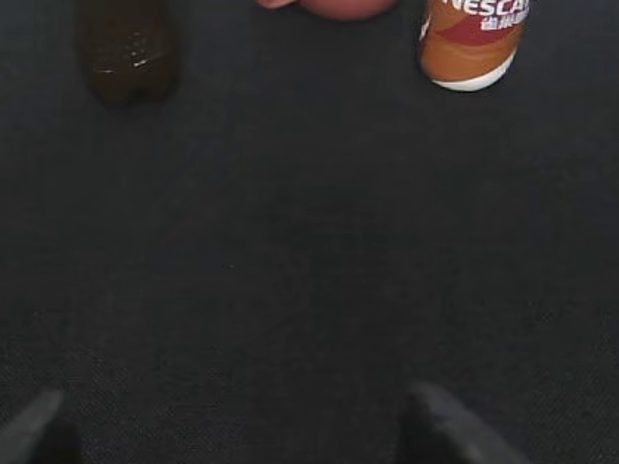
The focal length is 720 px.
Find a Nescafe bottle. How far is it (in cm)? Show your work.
Pixel: (481, 28)
Edge pixels: (424, 15), (521, 34)
Size in the image = sqrt((521 - 424)^2 + (34 - 15)^2) = 99 px
True size ≈ 5.1 cm
Depth = focal length * true size / size in the image = 720 * 5.1 / 99 = 37.1 cm
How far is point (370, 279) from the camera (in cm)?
32.4
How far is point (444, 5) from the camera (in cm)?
37.3
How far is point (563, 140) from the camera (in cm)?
36.9
